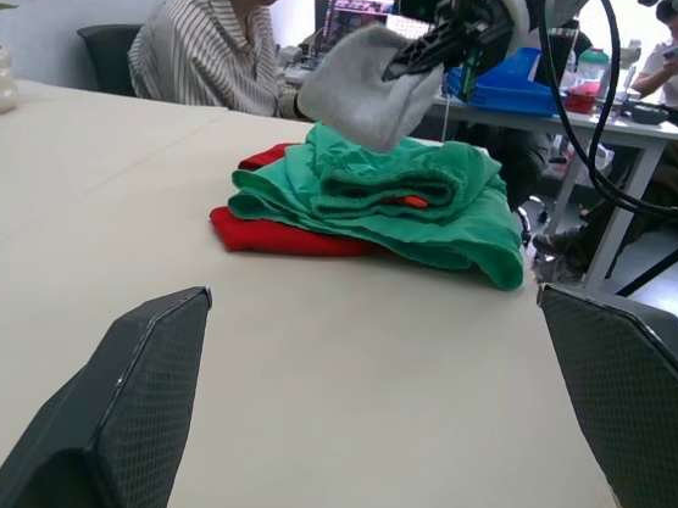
Checking pixel [412, 310] against pixel [138, 464], the one with less depth is pixel [138, 464].
In camera coordinates, pixel [392, 37] has a depth of 38.6 cm.
distance from pixel [392, 37] to pixel [501, 32] is roughly 8.4 cm
In this photo, of pixel [501, 32] and pixel [674, 392], the one closer to the camera is pixel [674, 392].
Measured point to point, pixel [412, 310] and pixel [138, 464] are 27.2 cm apart.
The image puts pixel [494, 24] at a depth of 37.0 cm.
